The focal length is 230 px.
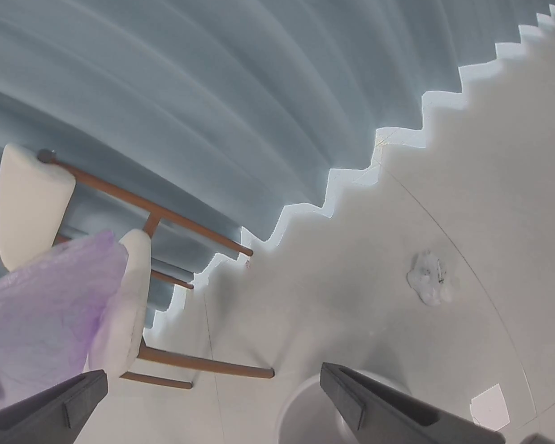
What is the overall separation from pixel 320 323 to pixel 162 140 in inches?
23.92

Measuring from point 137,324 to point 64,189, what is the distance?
0.358 metres

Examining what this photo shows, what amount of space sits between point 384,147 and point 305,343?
0.631 metres

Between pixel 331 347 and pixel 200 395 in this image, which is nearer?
pixel 331 347

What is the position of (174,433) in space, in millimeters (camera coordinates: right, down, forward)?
(-360, 819, 611)

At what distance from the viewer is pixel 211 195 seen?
615 mm

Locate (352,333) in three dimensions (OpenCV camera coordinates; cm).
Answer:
(19.5, 26.2, 53.2)

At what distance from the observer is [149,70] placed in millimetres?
364

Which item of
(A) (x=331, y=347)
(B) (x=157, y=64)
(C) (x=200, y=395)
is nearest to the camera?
(B) (x=157, y=64)

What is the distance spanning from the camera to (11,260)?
1.282 feet

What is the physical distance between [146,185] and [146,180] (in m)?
0.015

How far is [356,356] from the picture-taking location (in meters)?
0.499

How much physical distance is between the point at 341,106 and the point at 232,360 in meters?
0.788

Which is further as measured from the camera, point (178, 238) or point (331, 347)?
point (178, 238)

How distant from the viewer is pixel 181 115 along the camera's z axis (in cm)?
49.8

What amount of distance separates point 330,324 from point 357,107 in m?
0.562

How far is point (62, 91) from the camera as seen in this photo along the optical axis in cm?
31.2

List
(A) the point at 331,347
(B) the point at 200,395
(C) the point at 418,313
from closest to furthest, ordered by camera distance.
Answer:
1. (C) the point at 418,313
2. (A) the point at 331,347
3. (B) the point at 200,395

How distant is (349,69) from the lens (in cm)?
56.3

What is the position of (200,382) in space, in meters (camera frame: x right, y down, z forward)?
(-0.256, 0.580, 0.684)

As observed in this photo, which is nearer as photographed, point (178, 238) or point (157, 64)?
point (157, 64)

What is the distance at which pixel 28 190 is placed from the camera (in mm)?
333

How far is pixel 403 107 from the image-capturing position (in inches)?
23.93
